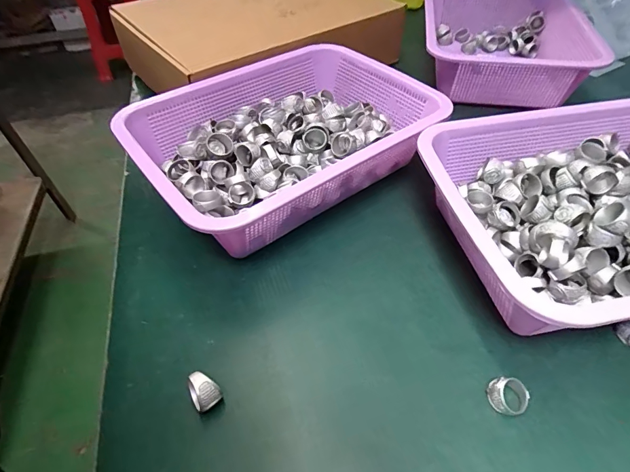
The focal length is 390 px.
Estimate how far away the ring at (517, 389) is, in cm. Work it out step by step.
Endpoints: (486, 396), (530, 396)
Actual size ≈ 3.1 cm
Size in pixels = 530 − 486 = 44 px
Depth = focal length × actual size / size in pixels = 390 × 3.1 / 44 = 27.5 cm
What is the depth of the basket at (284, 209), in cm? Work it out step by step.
Endpoints: (176, 214), (412, 77)
Actual size ≈ 29.8 cm
Size in pixels = √((412 − 176)² + (214 − 77)²) = 273 px
Depth = focal length × actual size / size in pixels = 390 × 29.8 / 273 = 42.6 cm
